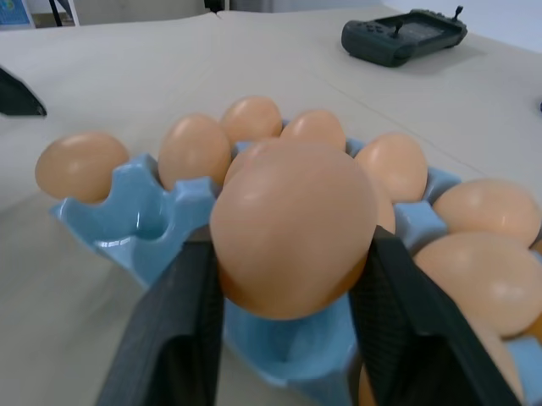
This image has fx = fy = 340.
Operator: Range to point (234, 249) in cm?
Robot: 7.1
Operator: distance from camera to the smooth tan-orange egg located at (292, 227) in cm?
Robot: 7.0
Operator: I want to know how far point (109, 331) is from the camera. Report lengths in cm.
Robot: 14.7
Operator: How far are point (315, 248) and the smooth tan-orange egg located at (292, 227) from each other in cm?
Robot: 0.6
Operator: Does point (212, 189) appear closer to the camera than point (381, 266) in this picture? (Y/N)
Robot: N.
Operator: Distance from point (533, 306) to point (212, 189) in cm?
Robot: 14.3
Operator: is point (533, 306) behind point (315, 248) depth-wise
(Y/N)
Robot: Y.
